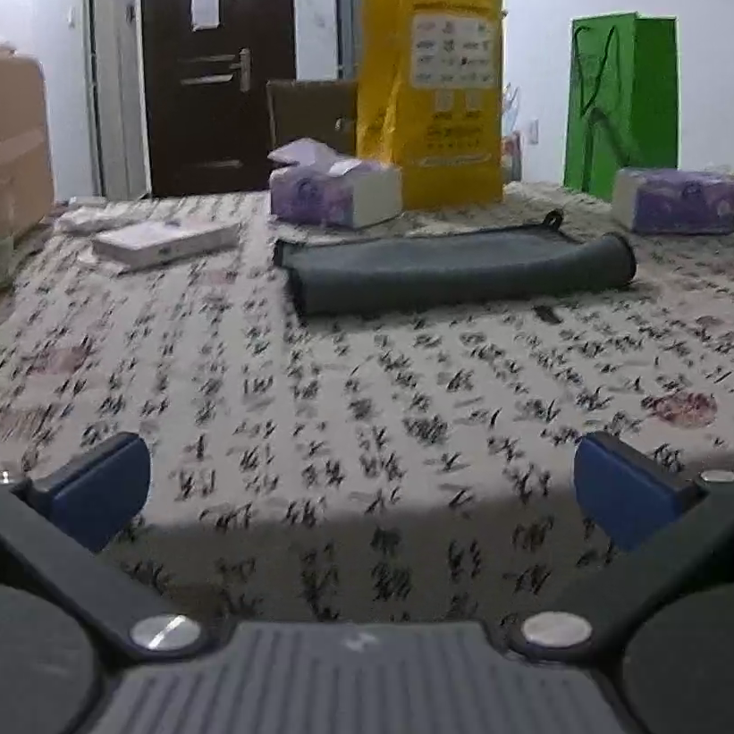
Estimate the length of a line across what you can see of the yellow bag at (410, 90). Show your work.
Physical span: about 19.4 cm
Edges: (357, 90), (500, 91)
Span in the image = sqrt((500 - 357)^2 + (91 - 90)^2) = 143 px
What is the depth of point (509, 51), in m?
2.484
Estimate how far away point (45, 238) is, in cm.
76.1
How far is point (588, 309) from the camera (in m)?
0.494
